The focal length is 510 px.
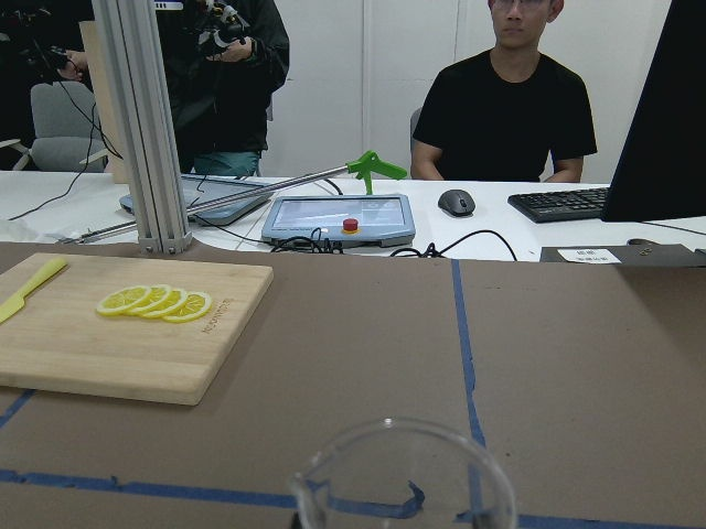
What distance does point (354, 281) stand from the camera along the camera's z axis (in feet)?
2.106

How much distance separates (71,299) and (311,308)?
27.0 cm

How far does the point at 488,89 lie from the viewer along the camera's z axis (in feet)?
4.941

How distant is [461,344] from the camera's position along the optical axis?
1.709ft

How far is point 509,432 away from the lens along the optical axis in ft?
1.353

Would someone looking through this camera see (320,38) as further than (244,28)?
Yes

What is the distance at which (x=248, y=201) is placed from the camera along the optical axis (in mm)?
1129

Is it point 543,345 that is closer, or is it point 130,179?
point 543,345

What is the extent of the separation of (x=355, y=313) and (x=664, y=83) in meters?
0.464

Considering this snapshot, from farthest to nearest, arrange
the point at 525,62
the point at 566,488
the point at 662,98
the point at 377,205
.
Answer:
the point at 525,62 > the point at 377,205 > the point at 662,98 > the point at 566,488

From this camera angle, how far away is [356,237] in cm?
94.6

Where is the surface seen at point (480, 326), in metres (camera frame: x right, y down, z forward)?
(0.136, 0.069, 0.549)

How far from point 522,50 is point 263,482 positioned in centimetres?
141.8

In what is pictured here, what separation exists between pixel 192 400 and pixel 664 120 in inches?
25.25

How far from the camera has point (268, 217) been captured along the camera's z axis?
41.19 inches

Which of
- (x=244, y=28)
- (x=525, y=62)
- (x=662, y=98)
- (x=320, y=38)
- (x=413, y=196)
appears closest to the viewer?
(x=662, y=98)

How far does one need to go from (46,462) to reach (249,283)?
27.4 centimetres

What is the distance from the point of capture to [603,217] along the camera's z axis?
28.44 inches

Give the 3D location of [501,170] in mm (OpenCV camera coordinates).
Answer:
(451, -284, 1564)

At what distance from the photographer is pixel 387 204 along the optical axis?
110.8cm

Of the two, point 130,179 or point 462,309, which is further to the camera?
point 130,179

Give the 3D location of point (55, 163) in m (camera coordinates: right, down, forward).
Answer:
(-1.381, -0.459, 2.354)

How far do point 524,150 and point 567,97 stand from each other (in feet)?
0.608
